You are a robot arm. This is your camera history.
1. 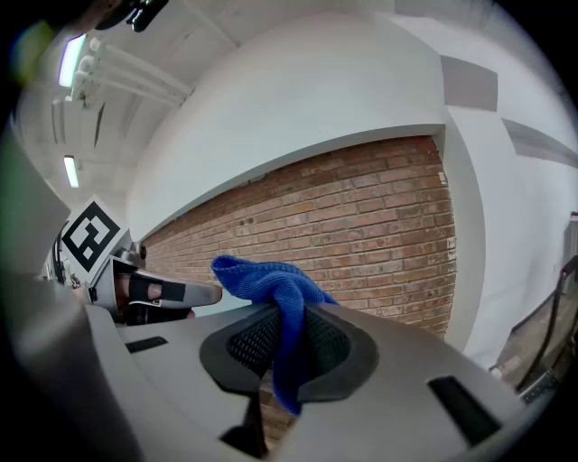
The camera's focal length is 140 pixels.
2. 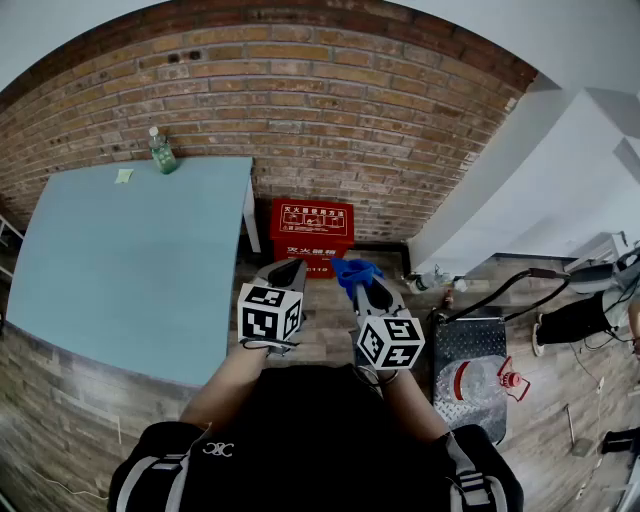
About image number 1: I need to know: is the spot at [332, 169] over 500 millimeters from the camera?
yes
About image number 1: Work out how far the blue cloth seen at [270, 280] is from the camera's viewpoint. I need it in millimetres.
98 millimeters
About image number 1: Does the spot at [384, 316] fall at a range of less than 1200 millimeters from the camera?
yes
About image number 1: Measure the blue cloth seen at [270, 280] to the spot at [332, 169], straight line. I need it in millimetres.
667 millimeters
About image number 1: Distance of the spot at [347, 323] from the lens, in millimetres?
68 millimeters
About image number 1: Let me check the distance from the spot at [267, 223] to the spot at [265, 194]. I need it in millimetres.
168 millimeters
